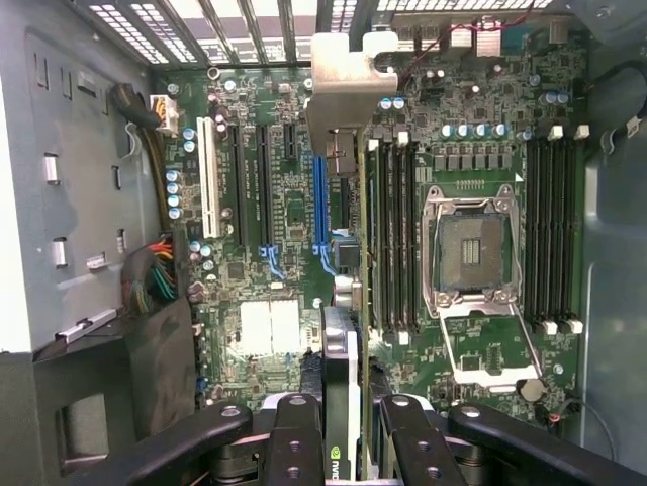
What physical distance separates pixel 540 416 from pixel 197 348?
283 millimetres

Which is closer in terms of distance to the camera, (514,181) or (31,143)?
(31,143)

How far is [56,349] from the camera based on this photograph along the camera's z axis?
0.568 ft

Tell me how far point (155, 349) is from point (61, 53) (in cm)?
15.8

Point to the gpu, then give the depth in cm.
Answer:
(341, 375), 12.8 cm

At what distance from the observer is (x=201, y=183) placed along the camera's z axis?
0.285 m

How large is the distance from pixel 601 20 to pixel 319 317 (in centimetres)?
26.5

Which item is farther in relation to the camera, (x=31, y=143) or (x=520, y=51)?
(x=520, y=51)

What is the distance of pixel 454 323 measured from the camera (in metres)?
0.316

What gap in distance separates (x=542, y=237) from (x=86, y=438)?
321mm

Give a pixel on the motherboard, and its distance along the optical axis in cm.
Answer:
[274,192], 30.1 cm

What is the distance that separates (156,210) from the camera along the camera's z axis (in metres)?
0.295

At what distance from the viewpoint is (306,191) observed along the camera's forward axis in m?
0.302

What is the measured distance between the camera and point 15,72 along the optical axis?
0.161 meters

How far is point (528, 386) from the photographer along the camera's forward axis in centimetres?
31.9

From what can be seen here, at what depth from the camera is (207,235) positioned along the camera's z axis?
0.947ft

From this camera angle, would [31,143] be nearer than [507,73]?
Yes

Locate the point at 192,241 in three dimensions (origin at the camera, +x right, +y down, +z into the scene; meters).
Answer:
(-0.098, -0.005, 0.300)

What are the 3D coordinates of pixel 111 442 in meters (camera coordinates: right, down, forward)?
(-0.100, 0.093, 0.187)
